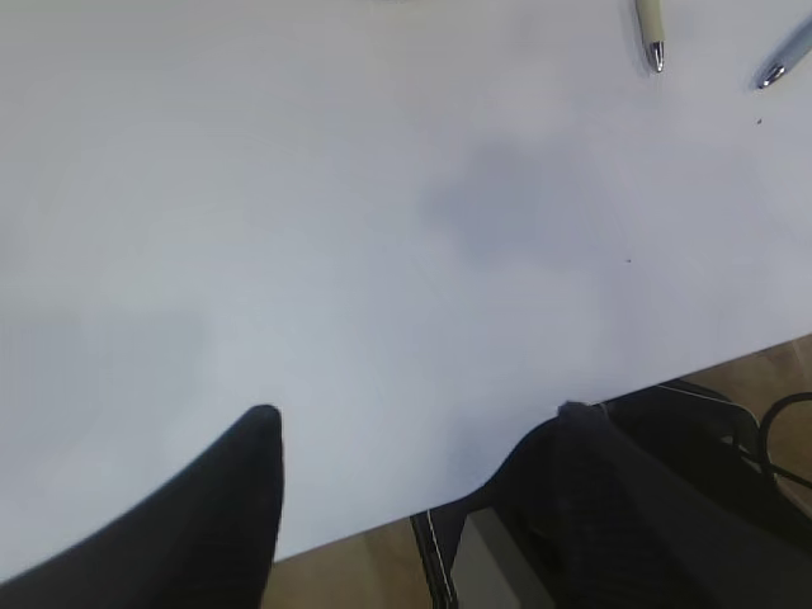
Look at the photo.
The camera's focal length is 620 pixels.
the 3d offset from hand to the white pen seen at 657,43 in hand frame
Right by 141 millimeters / up by 72 millimeters / forward by 290 millimeters
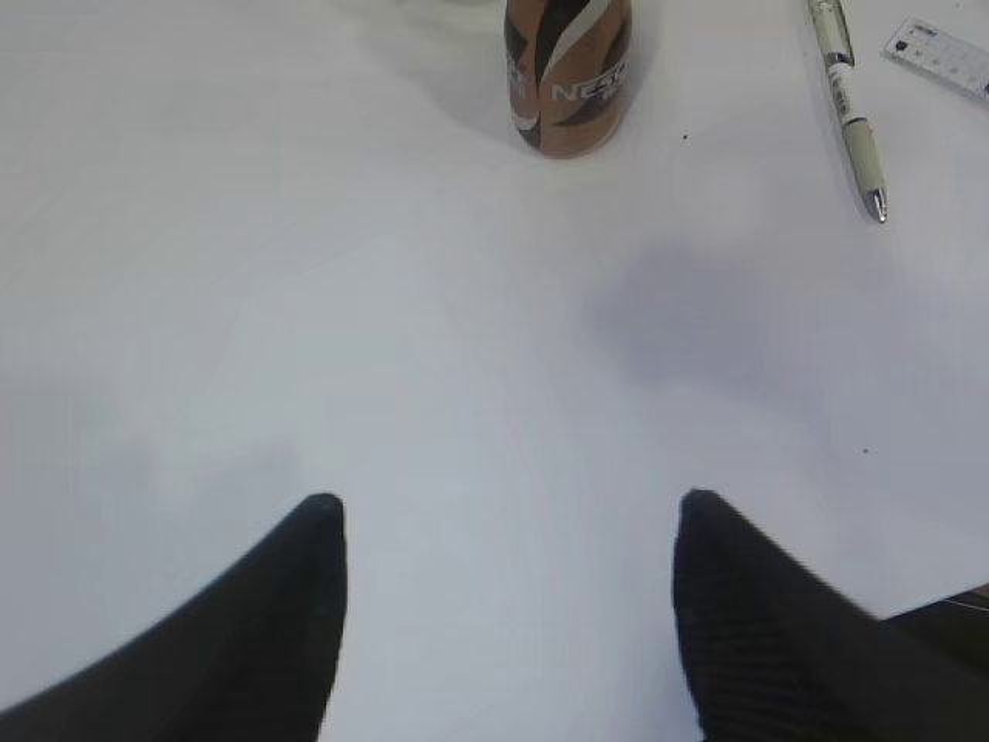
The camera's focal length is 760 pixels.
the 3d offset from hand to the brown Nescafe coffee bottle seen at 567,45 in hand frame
Right by 26 millimeters / up by 75 millimeters / forward by 231 millimeters
